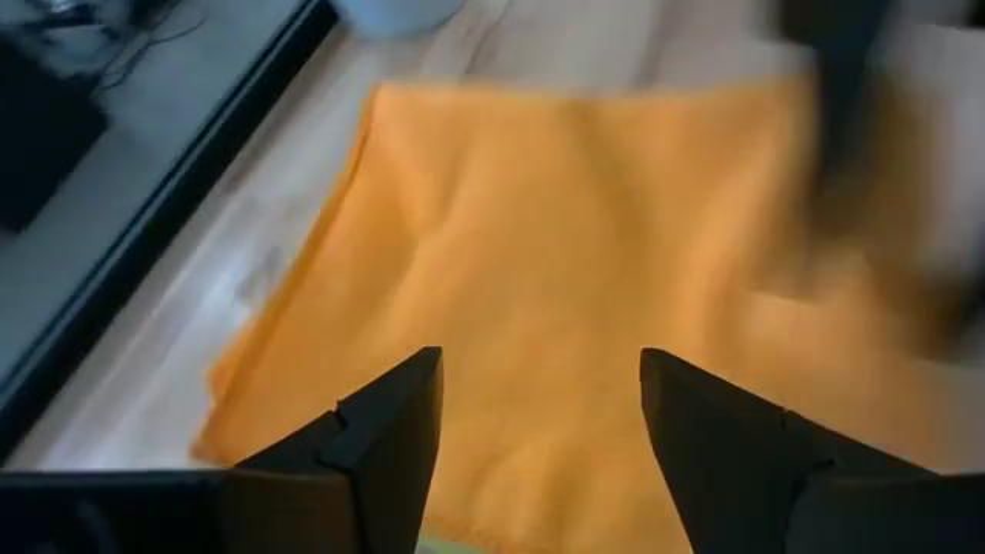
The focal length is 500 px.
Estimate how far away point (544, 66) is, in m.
0.279
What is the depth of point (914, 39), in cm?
22.0
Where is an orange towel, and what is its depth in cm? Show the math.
Position in the image: (551, 233)
Opposite edges: (252, 322), (897, 312)
Apparent size = √((897 - 252)² + (322 - 312)²) = 645 px
True size ≈ 26.9 cm
Distance from the camera = focal length · true size / apparent size = 500 · 26.9 / 645 = 20.9 cm
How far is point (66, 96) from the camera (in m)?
2.155
